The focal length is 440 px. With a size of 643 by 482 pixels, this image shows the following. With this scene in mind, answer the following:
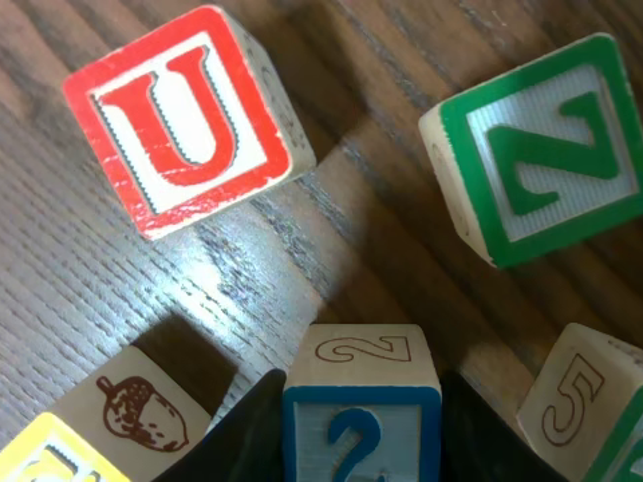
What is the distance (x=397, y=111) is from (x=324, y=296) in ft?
0.154

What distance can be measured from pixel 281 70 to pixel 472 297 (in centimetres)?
7.0

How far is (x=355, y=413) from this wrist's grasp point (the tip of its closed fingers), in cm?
2.2

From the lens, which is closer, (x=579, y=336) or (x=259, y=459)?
(x=259, y=459)

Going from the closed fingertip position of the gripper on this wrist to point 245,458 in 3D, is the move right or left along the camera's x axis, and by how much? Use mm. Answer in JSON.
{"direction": "left", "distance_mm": 18}

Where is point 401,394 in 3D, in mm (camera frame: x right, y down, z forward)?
(14, 26, 73)

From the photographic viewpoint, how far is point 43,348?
0.119 m

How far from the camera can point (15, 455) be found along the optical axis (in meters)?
0.089

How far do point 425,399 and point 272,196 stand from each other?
57 millimetres

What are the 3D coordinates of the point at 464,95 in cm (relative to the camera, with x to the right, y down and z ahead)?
(2.3, -2.3, 6.8)

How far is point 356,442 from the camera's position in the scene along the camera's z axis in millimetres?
74

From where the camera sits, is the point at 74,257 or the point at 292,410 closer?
the point at 292,410

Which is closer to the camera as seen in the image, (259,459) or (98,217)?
(259,459)

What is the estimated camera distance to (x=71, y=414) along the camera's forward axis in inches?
3.50

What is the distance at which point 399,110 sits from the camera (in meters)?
0.098

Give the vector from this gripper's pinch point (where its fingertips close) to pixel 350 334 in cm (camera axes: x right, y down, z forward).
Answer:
(0.0, -1.2, 0.5)

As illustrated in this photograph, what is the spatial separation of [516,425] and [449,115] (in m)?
0.084

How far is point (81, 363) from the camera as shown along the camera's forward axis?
0.390 feet

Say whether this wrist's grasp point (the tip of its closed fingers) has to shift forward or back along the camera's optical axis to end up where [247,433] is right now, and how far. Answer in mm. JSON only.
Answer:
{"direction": "back", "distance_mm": 24}

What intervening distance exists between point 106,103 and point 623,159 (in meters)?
0.085

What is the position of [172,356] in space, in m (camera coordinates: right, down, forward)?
(-0.038, 0.030, 0.115)

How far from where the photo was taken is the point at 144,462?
92 mm

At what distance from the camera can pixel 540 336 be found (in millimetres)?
103

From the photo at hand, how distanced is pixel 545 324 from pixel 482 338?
0.016m

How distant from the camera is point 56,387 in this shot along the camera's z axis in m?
0.121
